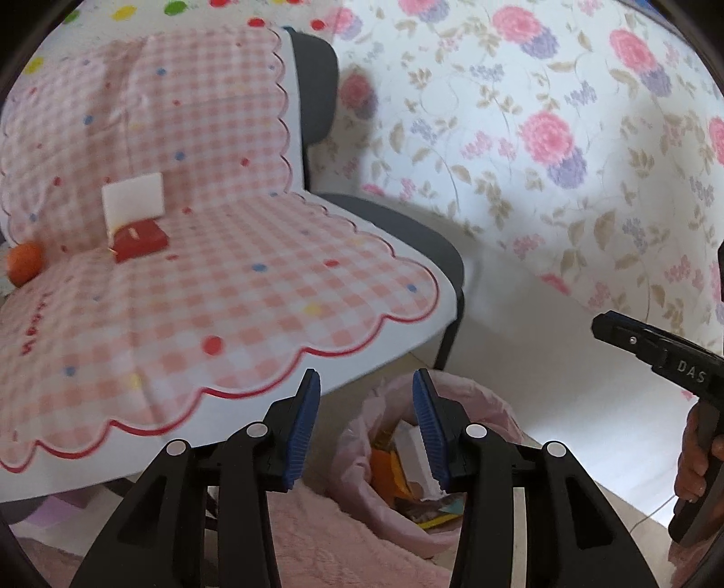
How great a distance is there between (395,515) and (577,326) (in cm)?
51.0

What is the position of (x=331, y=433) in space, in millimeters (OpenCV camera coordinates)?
(-50, 189, 390)

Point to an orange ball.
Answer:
[25, 265]

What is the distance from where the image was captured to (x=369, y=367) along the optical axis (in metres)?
0.215

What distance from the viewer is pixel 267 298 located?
0.725 ft

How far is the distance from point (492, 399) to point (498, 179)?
41.8 centimetres

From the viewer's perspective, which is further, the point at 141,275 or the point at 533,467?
the point at 141,275

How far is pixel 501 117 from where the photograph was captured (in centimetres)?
40.7

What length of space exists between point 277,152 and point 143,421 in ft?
1.499

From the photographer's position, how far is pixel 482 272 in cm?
58.6

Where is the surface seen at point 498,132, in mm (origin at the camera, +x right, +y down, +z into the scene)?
(266, -349, 427)

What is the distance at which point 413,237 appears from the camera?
35.2 centimetres

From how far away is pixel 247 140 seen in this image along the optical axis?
37.9cm

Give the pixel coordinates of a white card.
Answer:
(132, 199)

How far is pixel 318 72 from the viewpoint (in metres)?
0.379

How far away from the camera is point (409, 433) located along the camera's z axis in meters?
0.412

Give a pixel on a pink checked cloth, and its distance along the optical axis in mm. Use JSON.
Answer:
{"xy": [217, 290], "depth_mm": 217}

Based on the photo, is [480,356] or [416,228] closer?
[416,228]

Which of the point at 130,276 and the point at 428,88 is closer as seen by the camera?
the point at 130,276
